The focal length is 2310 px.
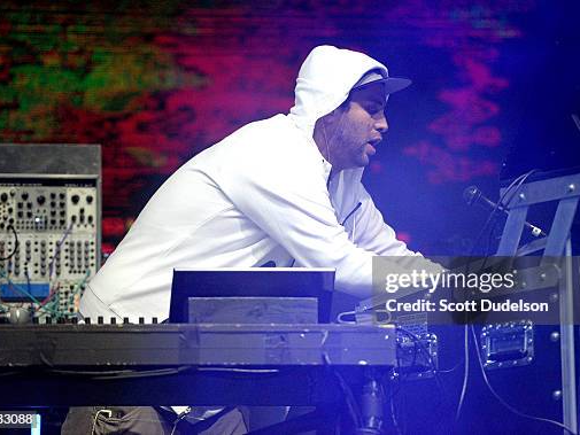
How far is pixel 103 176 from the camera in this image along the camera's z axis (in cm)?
1066

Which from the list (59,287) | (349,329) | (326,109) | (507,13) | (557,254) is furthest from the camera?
(507,13)

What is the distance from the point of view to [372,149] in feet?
24.6

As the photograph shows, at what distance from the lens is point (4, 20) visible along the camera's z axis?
1068 cm

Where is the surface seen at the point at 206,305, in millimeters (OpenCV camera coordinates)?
(-173, 183, 4771)

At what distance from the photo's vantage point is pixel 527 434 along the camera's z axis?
6222 millimetres

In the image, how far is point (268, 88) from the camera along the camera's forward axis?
10845 millimetres

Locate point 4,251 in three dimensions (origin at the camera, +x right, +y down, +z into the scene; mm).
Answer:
(-1129, 136, 9127)

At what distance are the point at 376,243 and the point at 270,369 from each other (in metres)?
3.43

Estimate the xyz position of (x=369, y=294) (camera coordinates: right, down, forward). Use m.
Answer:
(0.21, 0.21, 6.23)

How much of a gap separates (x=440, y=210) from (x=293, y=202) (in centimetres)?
431

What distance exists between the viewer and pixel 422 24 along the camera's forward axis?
1077 centimetres

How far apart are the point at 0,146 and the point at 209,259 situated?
8.97 ft

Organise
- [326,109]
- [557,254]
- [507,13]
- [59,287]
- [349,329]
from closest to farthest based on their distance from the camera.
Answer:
[349,329] → [557,254] → [326,109] → [59,287] → [507,13]

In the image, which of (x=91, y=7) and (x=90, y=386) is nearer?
(x=90, y=386)

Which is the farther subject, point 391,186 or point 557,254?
point 391,186

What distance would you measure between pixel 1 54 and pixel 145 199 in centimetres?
94

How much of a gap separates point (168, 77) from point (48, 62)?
1.87 ft

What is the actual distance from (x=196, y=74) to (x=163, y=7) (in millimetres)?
348

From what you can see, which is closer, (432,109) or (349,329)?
(349,329)

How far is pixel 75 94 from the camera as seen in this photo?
420 inches

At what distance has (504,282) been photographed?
6019 mm

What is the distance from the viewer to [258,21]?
10845 millimetres
